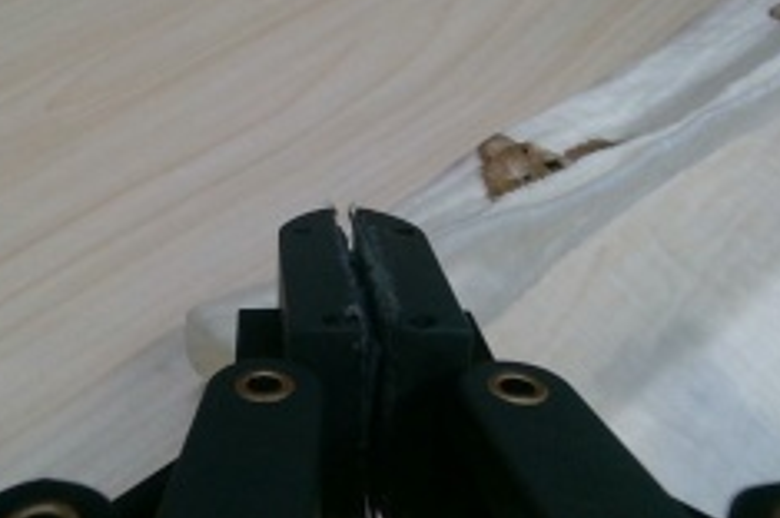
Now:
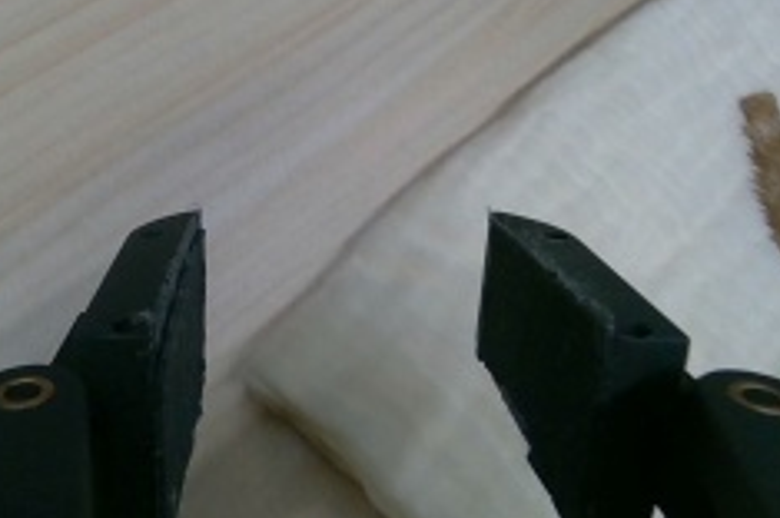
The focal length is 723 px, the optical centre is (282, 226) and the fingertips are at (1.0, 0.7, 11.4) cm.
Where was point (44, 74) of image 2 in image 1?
[147, 255]
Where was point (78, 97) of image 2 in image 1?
[169, 273]
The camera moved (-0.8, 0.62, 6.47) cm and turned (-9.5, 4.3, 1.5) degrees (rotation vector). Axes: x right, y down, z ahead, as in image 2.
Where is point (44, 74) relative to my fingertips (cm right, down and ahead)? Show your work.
In image 1: (147, 255)
Lens distortion: small
Corrected for the turn = (147, 255) rotated by (9.5, -4.3, -1.5) degrees = (88, 138)
Disparity in y = 138 - 74 = 64 px
Pixels from centre = 138 - 226 = -88 px
Depth = (focal length * move down - pixels from centre * move ahead) / disparity = (723 * 0.62 - (-88) * 6.47) / 64 = (448.26 - (-569.36)) / 64 = 1017.62 / 64 = 15.9 cm
Right of the camera = (x - centre x) * depth / focal length = (44 - 282) * 15.9 / 723 = -5.2 cm
Down from the camera = (y - centre y) * depth / focal length = (74 - 226) * 15.9 / 723 = -3.3 cm
Offset = (right, down, depth) - fingertips = (-5.2, -3.3, 15.9) - (1.0, 0.7, 11.4) = (-6.2, -4.0, 4.5) cm
Between the fingers? no
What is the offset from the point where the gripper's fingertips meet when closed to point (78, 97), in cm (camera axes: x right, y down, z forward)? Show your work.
In image 1: (169, 273)
Lens distortion: small
Corrected for the turn = (169, 273) rotated by (9.5, -4.3, -1.5) degrees = (112, 156)
Disparity in y = 156 - 97 = 59 px
Pixels from centre = 156 - 226 = -70 px
Depth = (focal length * move down - pixels from centre * move ahead) / disparity = (723 * 0.62 - (-70) * 6.47) / 59 = (448.26 - (-452.9)) / 59 = 901.16 / 59 = 15.3 cm
Right of the camera = (x - centre x) * depth / focal length = (78 - 282) * 15.3 / 723 = -4.3 cm
Down from the camera = (y - centre y) * depth / focal length = (97 - 226) * 15.3 / 723 = -2.7 cm
Offset = (right, down, depth) - fingertips = (-4.3, -2.7, 15.3) - (1.0, 0.7, 11.4) = (-5.3, -3.4, 3.9) cm
Between the fingers? no
